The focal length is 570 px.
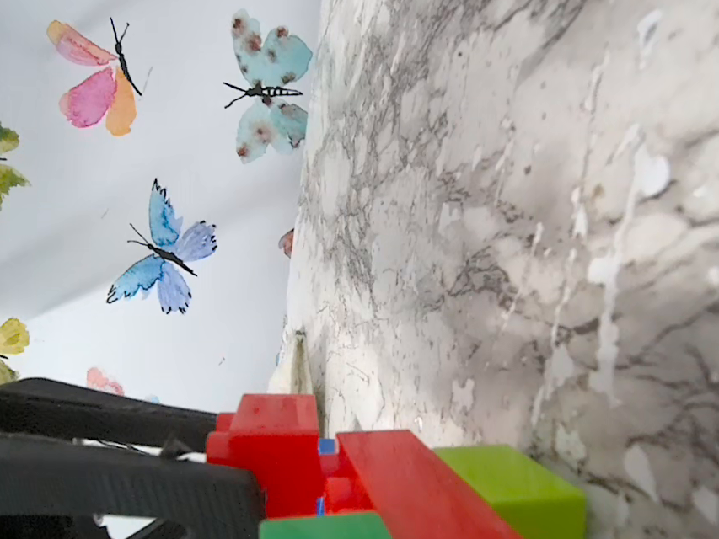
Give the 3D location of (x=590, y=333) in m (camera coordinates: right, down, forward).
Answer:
(0.045, 0.012, 0.110)

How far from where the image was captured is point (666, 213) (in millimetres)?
96

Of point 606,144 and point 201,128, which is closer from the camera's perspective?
point 606,144

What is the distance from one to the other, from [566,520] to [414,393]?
102 millimetres

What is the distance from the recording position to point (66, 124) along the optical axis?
636 mm

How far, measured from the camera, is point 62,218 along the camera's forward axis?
25.25 inches

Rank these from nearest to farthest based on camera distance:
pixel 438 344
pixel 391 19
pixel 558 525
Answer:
pixel 558 525 → pixel 438 344 → pixel 391 19

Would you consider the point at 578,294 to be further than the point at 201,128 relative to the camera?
No

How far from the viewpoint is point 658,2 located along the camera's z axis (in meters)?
0.11

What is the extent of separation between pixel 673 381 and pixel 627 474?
0.02m

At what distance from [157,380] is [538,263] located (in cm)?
62.5

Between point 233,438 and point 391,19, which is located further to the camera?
point 391,19

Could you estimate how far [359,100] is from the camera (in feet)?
1.18

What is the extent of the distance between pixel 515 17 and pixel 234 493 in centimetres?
13.7

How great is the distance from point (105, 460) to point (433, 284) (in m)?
0.12

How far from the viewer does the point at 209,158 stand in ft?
2.19

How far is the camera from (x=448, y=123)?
203mm

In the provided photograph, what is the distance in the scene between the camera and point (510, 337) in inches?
5.48

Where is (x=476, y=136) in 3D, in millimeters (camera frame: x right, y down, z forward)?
(36, -37, 177)

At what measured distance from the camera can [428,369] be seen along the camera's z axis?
188 millimetres

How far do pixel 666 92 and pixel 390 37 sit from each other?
219 millimetres

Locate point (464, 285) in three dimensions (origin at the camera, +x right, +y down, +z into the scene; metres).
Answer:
(0.032, 0.005, 0.170)

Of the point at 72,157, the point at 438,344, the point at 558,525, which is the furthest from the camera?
the point at 72,157
